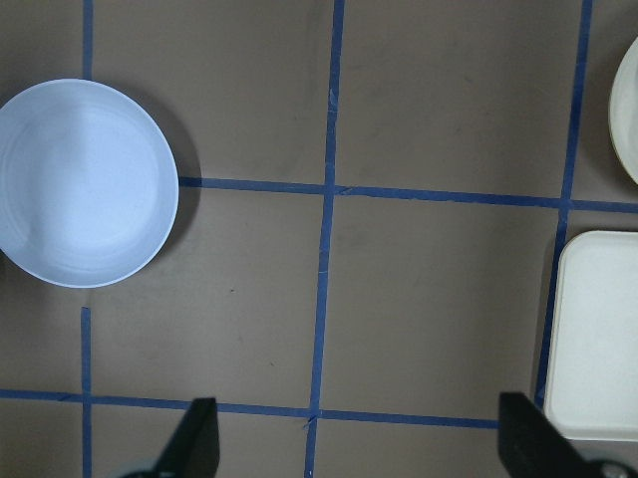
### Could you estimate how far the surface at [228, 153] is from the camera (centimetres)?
46.8cm.

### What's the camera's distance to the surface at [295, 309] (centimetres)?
48.7cm.

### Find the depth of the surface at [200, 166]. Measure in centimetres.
47.1cm.

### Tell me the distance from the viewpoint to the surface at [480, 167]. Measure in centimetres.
46.6cm.

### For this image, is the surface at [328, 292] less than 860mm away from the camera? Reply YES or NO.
YES.

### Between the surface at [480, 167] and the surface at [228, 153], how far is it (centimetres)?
25.4cm.

